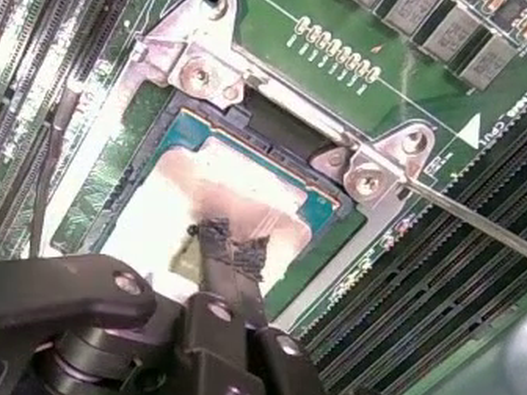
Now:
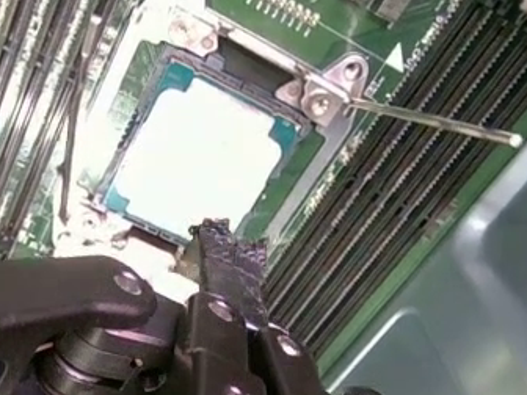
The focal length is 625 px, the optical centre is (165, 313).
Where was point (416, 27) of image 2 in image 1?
[505, 96]
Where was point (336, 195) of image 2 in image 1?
[374, 287]
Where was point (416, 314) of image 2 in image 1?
out of view
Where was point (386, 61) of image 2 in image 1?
[458, 134]
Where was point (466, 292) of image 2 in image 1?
out of view
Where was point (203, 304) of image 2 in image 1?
on the gripper
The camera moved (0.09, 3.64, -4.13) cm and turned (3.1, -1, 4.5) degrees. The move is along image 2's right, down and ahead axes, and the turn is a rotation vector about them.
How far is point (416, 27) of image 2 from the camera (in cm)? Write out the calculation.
Same point in image 1: (505, 96)
Lens distortion: small
Without the rotation = (505, 96) rotated by (-3.1, 1, -4.5) degrees = (496, 105)
Parallax in x = 496 - 416 = 80 px
Pixels from centre = 496 - 165 = 331 px
Depth = (focal length · move right - pixels from centre · move ahead) / parallax = (625 · 0.09 - 331 · (-4.13)) / 80 = (56.25 - (-1367.03)) / 80 = 1423.28 / 80 = 17.8 cm
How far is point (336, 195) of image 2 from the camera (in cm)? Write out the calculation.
Same point in image 1: (374, 287)
Lens distortion: small
Without the rotation = (374, 287) rotated by (-3.1, 1, -4.5) degrees = (384, 304)
Parallax in y = 304 - 195 = 109 px
Pixels from centre = 304 - 313 = -9 px
Depth = (focal length · move down - pixels from centre · move ahead) / parallax = (625 · 3.64 - (-9) · (-4.13)) / 109 = (2275 - 37.17) / 109 = 2237.83 / 109 = 20.5 cm
